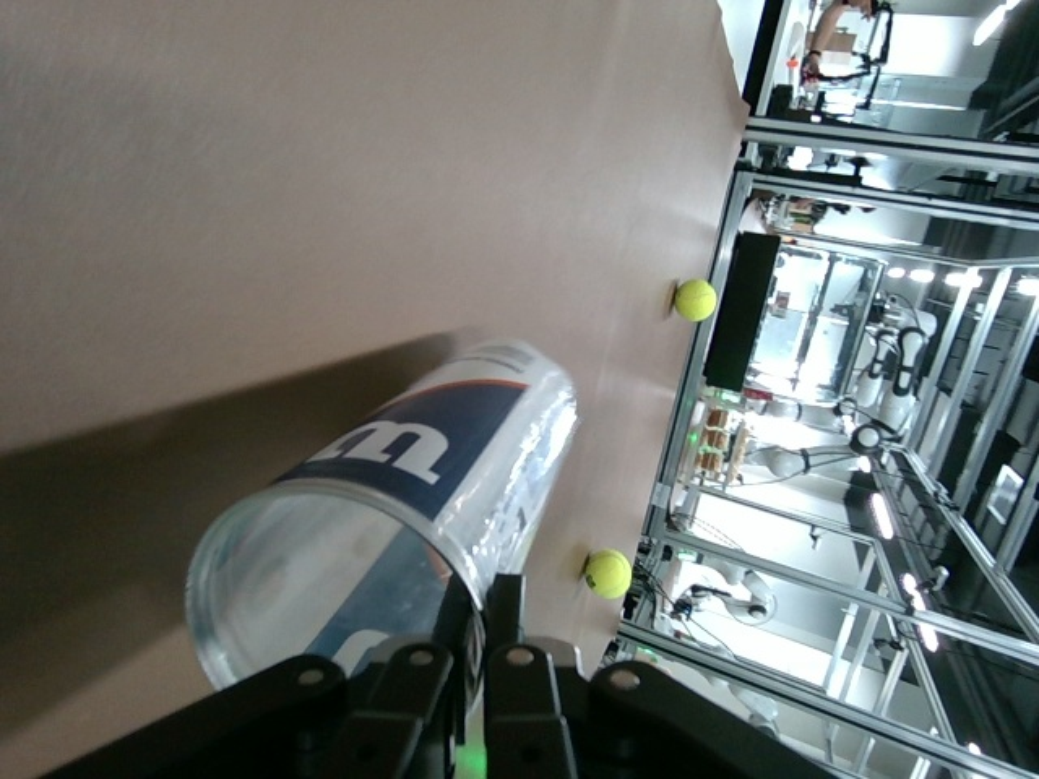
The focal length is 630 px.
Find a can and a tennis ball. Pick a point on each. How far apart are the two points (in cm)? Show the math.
Can: at (336, 560), depth ≈ 18.9 cm
Tennis ball: at (607, 568), depth ≈ 88.3 cm
Gap in the image plane ≈ 25.9 cm
Depth gap = 88.3 − 18.9 = 69.4 cm
Distance = √(gap in the image plane² + depth gap²) = √(25.9² + 69.4²) = 74.1 cm
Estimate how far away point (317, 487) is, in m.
0.146
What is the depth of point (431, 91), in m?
0.257
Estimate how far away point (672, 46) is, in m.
0.606
